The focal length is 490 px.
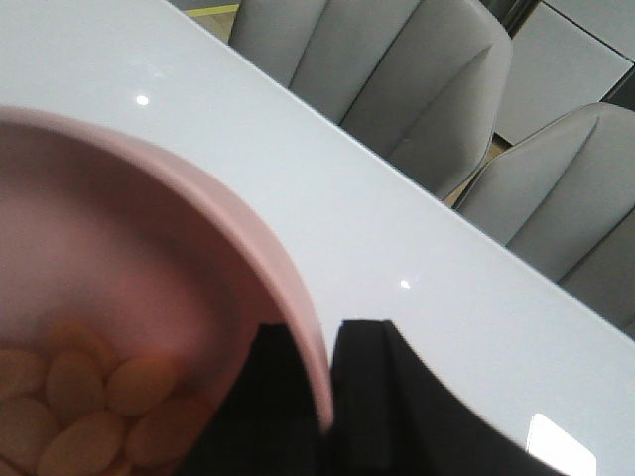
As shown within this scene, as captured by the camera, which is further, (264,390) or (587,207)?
(587,207)

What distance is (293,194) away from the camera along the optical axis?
51.5 cm

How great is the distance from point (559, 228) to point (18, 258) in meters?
0.867

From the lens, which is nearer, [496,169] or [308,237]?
[308,237]

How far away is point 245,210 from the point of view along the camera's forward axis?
4.20 inches

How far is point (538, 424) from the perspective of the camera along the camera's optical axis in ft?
1.431

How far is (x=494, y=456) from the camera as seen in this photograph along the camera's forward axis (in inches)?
2.58

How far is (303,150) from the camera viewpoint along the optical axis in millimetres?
583

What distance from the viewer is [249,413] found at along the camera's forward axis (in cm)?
8.6

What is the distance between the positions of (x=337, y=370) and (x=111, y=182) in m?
0.080

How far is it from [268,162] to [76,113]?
19.0cm

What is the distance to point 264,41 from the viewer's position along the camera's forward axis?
860mm

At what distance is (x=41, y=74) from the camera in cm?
47.3

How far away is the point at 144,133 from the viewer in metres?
0.479

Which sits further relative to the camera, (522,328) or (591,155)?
(591,155)

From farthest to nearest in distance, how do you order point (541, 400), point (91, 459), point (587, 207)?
point (587, 207) → point (541, 400) → point (91, 459)

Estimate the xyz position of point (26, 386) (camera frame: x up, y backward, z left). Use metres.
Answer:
(-0.049, -0.152, 0.089)

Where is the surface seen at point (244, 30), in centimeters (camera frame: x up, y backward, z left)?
(33.7, -84.4, 12.1)

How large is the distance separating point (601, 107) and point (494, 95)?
185 millimetres

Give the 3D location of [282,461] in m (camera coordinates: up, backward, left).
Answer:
(-0.035, -0.072, 0.005)

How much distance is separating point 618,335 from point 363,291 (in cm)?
36.0

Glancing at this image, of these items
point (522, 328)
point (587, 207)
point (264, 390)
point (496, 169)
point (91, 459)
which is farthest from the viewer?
point (587, 207)

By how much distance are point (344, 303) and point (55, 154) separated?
0.341m
